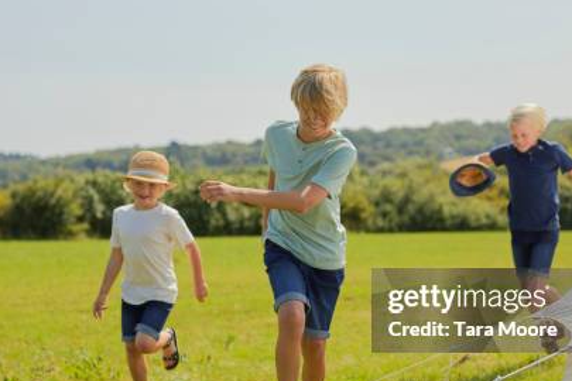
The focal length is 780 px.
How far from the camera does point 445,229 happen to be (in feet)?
165

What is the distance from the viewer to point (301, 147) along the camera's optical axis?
422 cm

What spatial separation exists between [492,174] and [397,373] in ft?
5.99

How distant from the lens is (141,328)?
16.5 feet

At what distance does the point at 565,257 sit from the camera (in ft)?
72.5

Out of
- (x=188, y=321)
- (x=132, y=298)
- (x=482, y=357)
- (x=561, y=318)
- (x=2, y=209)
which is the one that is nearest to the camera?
(x=561, y=318)

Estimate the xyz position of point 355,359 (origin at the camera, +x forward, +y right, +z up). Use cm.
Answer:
(706, 63, -154)

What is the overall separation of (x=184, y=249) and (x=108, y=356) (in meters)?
2.75

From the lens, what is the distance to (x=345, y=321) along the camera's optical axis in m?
9.88

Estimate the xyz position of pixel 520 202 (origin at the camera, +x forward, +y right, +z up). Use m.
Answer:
(6.39, 1.93, -0.10)

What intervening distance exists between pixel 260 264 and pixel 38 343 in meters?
12.8

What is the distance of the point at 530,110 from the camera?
6246 mm

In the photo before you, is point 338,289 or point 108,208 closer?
point 338,289

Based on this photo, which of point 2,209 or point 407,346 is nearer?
point 407,346

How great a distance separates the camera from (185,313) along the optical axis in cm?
1104

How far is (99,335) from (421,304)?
15.0ft

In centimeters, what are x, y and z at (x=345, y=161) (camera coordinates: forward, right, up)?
(413, 31, 15)

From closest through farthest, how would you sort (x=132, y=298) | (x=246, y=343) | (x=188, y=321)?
1. (x=132, y=298)
2. (x=246, y=343)
3. (x=188, y=321)

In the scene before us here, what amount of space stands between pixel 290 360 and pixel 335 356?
329 cm

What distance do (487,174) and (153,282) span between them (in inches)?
117

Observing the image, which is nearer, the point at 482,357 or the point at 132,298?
the point at 132,298

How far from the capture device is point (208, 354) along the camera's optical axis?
7.14m

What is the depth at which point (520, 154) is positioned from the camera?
6.40 metres
